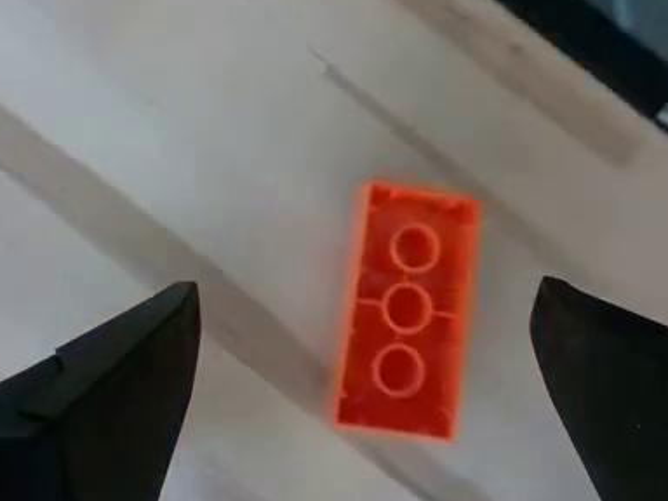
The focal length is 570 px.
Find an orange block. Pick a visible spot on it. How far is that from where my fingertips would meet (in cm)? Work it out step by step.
Where the fingertips would meet: pixel (363, 311), depth ≈ 11.0 cm
Orange block: pixel (397, 381), depth ≈ 15.2 cm
Ahead = object depth - fingertip depth = 15.2 - 11.0 = 4.2 cm
Right of the fingertips ≈ 1.3 cm
Down from the fingertips ≈ 2.7 cm
Distance = sqrt(ahead^2 + right^2 + down^2) = sqrt(4.2^2 + 1.3^2 + 2.7^2) = 5.2 cm
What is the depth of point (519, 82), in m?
0.186
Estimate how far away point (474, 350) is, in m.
0.169
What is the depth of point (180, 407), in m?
0.094
